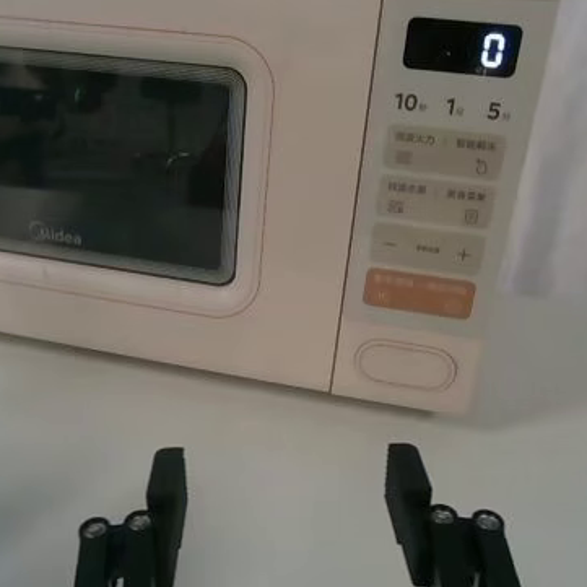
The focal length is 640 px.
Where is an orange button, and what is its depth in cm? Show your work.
Pixel: (404, 291)
Opposite edges: (364, 285), (472, 301)
Span in pixels = sqrt((472 - 364)^2 + (301 - 285)^2) = 109 px
Physical span: about 5.8 cm
Depth = focal length * physical span / span in pixels = 640 * 5.8 / 109 = 34.1 cm
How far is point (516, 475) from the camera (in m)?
0.352
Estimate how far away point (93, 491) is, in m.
0.318
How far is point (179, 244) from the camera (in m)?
0.376
